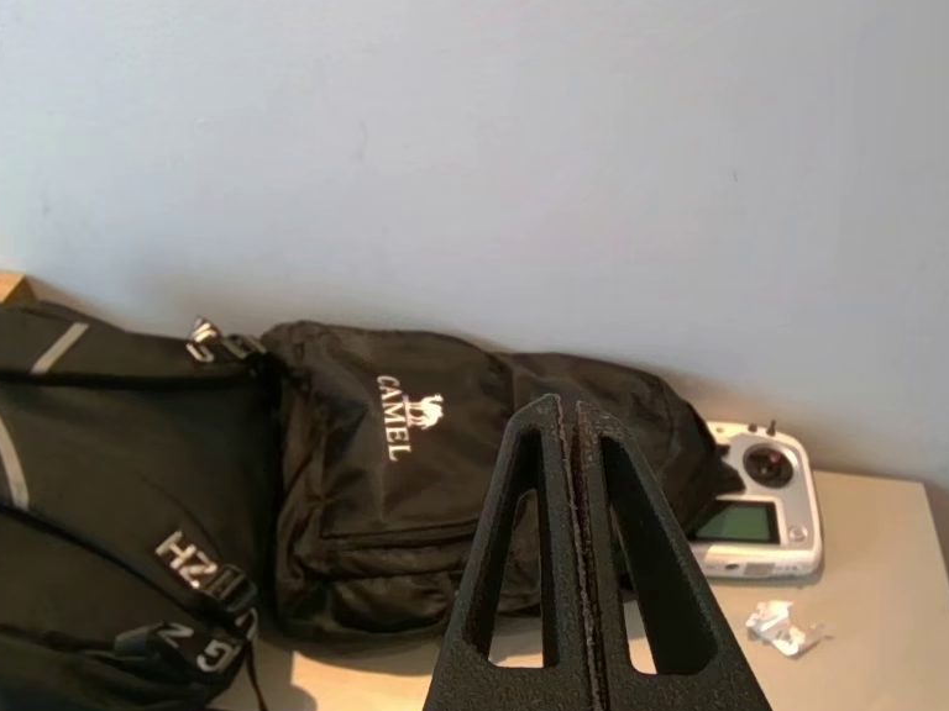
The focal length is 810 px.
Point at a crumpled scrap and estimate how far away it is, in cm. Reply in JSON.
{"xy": [781, 628], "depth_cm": 67.4}
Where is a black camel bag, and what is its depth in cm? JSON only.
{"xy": [400, 480], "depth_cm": 64.4}
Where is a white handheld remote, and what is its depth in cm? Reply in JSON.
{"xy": [760, 517], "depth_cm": 71.8}
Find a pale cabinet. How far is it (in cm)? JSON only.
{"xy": [896, 689], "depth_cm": 65.2}
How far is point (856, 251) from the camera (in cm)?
63.4
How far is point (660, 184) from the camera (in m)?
0.615
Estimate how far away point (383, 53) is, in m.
0.566
